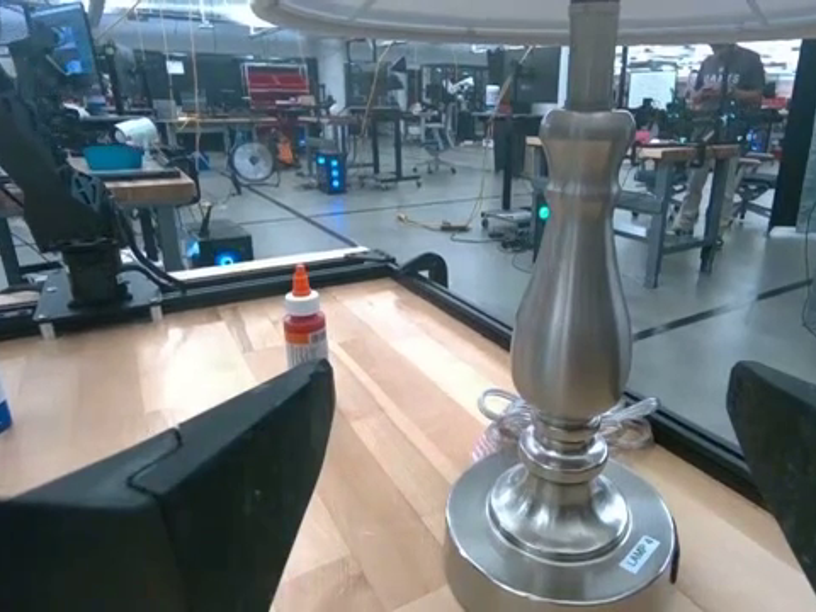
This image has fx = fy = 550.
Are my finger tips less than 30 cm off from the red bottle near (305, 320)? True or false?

False.

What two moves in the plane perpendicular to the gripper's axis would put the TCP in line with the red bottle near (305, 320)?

14.8 cm to the left, 11.6 cm down.

